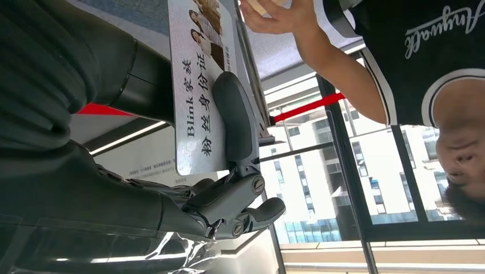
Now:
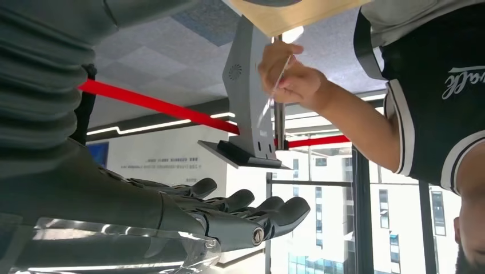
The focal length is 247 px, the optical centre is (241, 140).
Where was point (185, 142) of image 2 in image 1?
[162, 145]
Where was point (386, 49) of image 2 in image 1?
[355, 10]
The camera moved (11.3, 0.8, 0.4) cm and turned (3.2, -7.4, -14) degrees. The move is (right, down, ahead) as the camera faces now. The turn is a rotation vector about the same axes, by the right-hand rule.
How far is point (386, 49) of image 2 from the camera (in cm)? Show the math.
Match in image 1: (355, 10)
Lens distortion: small
With the camera's turn undone = (355, 10) rotated by (-3.2, 7.4, 14) degrees = (422, 54)
Parallax in x = 422 - 386 = 36 px
Pixels from centre = 422 - 241 = 181 px
Depth = (focal length × move right - pixels from centre × move ahead) / parallax = (247 × 11.3 - 181 × 0.4) / 36 = (2791.1 - 72.4) / 36 = 2718.7 / 36 = 75.5 cm
